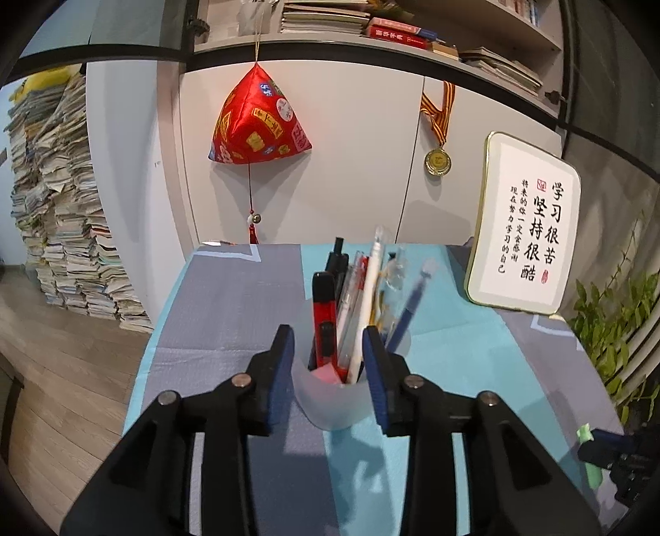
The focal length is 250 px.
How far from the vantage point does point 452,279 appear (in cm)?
34.4

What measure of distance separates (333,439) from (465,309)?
23.1 centimetres

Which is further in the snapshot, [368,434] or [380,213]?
[380,213]

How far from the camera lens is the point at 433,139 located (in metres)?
0.486

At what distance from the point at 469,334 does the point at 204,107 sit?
2.004ft

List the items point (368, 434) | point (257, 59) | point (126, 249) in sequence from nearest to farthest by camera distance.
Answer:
1. point (368, 434)
2. point (257, 59)
3. point (126, 249)

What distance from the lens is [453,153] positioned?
506 millimetres

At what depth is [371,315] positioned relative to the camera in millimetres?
155

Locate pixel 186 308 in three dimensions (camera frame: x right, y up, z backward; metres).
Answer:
(-0.173, -0.046, -0.263)

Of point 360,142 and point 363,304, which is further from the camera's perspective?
point 360,142

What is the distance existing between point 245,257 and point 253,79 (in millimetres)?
323

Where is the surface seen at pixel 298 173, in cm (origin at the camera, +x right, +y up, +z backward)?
(-7.4, 20.8, -52.2)

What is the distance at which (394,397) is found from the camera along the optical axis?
0.072m

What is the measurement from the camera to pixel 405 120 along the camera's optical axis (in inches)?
18.08

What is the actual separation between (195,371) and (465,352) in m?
0.281

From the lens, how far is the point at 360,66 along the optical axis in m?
0.384

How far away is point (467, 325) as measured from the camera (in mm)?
276

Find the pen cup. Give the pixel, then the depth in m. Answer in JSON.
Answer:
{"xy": [330, 402], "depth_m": 0.141}
